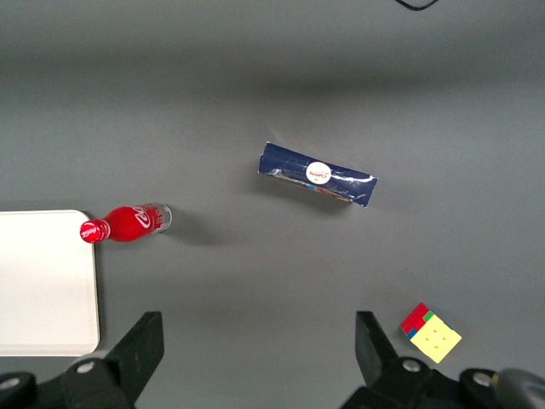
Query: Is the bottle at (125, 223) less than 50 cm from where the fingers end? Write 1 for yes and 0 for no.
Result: 1
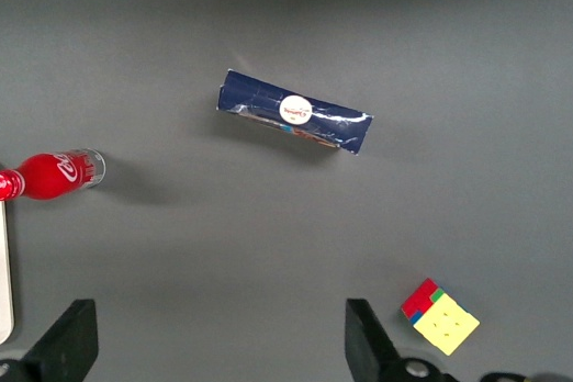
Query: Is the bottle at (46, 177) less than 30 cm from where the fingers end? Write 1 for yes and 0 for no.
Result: 0
